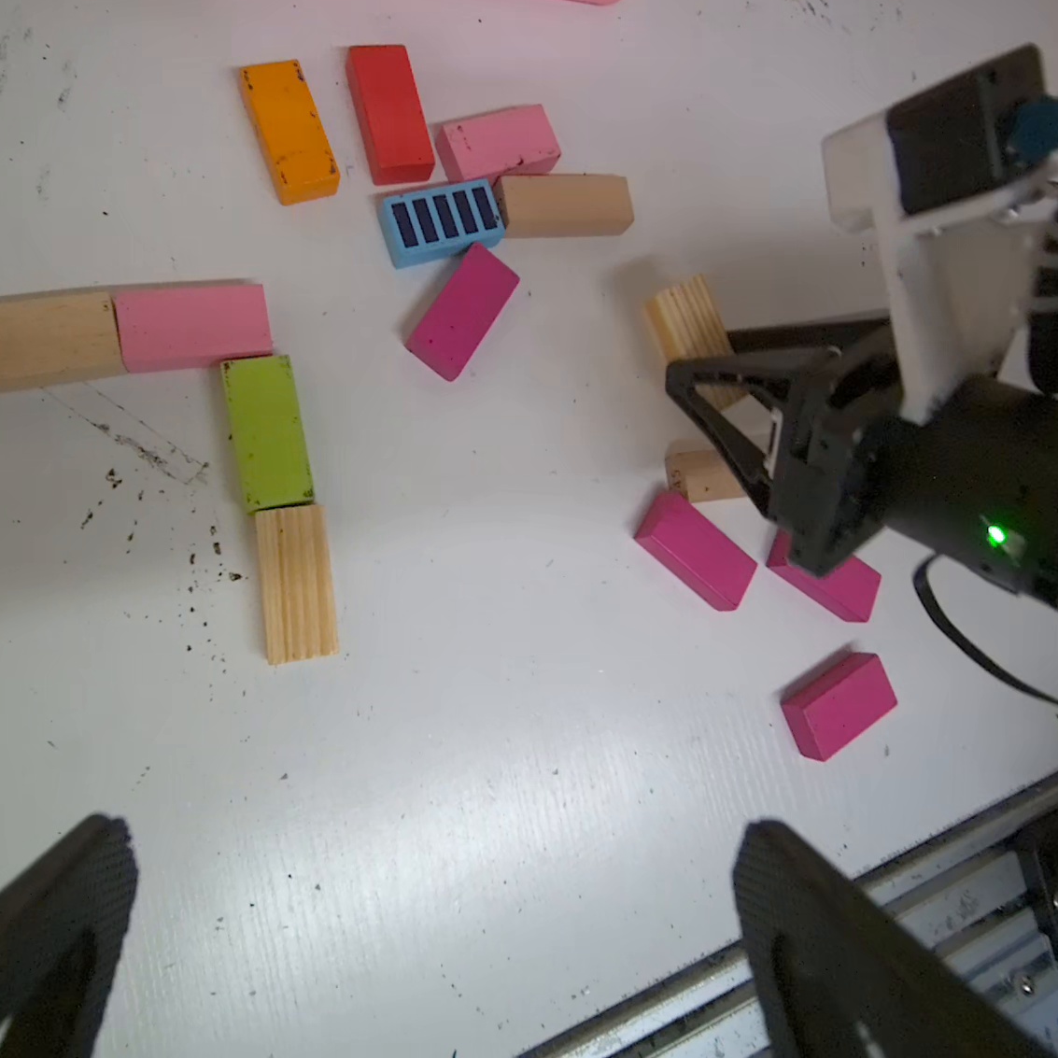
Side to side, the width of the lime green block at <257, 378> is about 2.9 centimetres.
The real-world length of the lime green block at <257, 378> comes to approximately 6.0 centimetres.
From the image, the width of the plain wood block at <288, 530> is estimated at 2.8 centimetres.
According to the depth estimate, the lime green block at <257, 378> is 26.3 centimetres from the camera.
